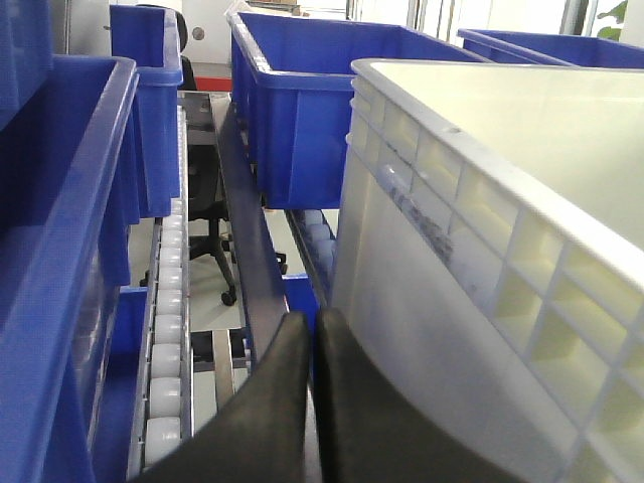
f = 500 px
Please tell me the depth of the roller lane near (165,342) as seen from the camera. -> Looks like 42.1 centimetres.
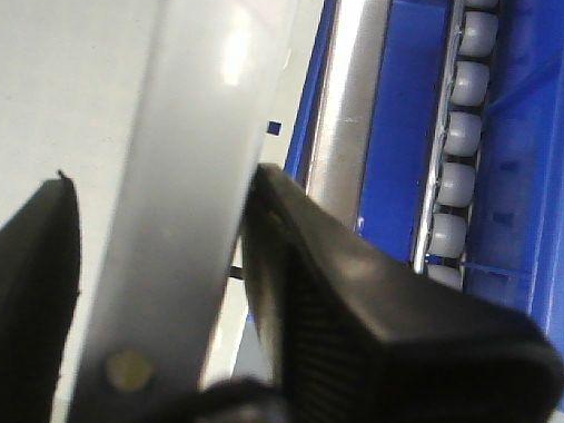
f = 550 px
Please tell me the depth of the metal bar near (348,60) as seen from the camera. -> Looks like 34.0 centimetres.
